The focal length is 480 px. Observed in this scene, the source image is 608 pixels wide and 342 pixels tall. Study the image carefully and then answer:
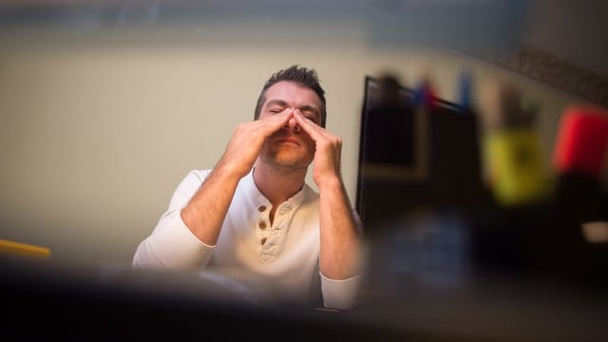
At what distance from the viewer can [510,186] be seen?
0.61 metres

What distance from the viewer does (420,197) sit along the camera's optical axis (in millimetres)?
621

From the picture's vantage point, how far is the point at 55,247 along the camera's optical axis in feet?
2.28

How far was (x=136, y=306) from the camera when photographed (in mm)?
644

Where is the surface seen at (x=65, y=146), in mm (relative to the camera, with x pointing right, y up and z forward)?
(-368, 37, 742)

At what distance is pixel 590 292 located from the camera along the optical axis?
1.95ft

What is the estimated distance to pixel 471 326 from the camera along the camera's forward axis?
59cm

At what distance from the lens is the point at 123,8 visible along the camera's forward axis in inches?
30.0

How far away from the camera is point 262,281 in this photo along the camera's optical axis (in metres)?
0.64

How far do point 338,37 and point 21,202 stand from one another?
1.78 feet

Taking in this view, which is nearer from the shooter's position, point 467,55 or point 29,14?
point 467,55

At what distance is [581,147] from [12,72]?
849mm

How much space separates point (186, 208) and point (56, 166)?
9.3 inches

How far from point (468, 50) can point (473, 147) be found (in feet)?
0.45

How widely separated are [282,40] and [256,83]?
3.0 inches

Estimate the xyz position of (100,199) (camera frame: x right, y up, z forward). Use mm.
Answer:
(-304, -42, 720)

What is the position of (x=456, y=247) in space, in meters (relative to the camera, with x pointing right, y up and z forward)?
(0.19, -0.10, 0.61)

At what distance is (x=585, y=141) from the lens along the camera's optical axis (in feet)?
2.00

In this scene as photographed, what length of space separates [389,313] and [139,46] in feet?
1.75

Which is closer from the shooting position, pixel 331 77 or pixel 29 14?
pixel 331 77
